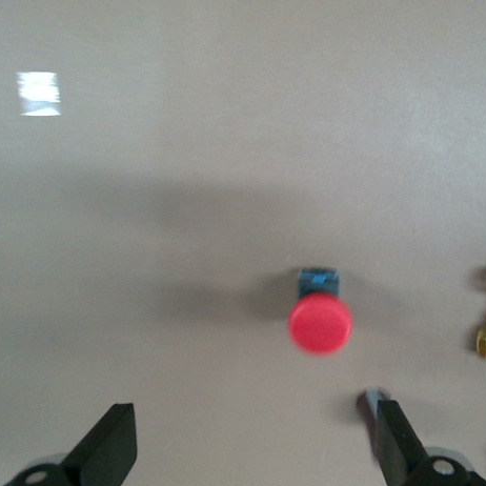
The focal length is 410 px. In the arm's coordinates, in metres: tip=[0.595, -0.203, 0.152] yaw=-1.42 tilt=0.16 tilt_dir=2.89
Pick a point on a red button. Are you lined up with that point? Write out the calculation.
Red button: pixel (319, 321)
Spot straight below the gripper: (283, 289)
Gap right in the picture ≈ 0.026 m
Gap up in the picture ≈ 0.004 m
Picture right, in the arm's axes = (cos(yaw), sin(yaw)) = (cos(-1.42), sin(-1.42)) = (0.150, -0.989)
Picture up, in the arm's axes = (-sin(yaw), cos(yaw)) = (0.989, 0.150)
Move = gap right × picture right + gap up × picture up = 0.026 × (0.150, -0.989) + 0.004 × (0.989, 0.150) = (0.008, -0.025) m
New position = tip + move = (0.595, -0.203) + (0.008, -0.025) = (0.603, -0.228) m
Distance to move = √(0.008² + (-0.025)²) = 0.026 m
Lined up (within 0.02 m)? 0.026 ≥ 0.02, so no
